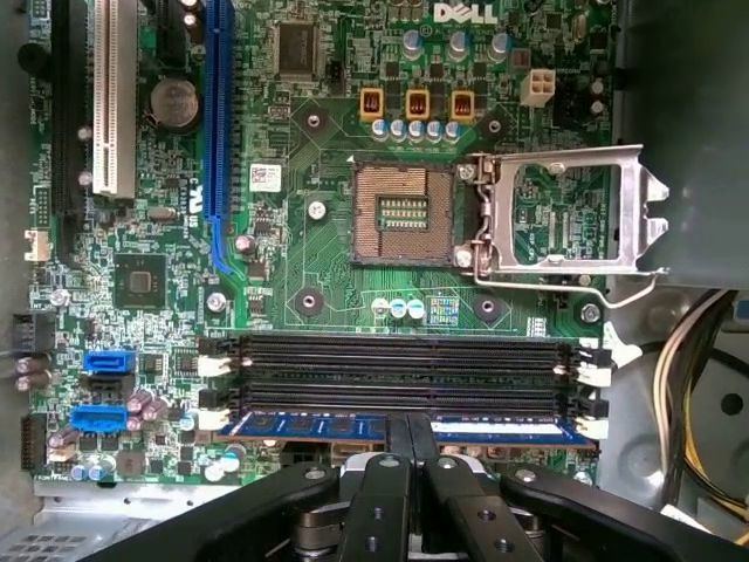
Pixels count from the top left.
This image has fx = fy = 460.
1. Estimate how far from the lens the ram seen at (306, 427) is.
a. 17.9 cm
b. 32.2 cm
a
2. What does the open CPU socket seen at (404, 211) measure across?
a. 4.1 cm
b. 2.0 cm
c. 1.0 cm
a
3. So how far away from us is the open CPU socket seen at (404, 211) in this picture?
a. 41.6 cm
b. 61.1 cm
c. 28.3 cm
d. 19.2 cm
d
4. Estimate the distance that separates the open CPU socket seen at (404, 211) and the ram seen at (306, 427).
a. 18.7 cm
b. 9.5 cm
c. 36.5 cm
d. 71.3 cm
b
